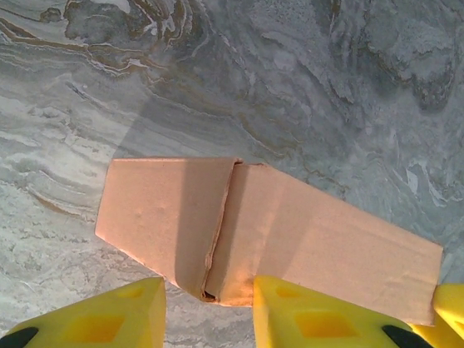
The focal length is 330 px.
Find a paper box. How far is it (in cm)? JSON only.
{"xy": [213, 223], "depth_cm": 9.3}
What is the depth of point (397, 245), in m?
0.136
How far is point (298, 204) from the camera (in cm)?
10.2
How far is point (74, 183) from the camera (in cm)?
16.3
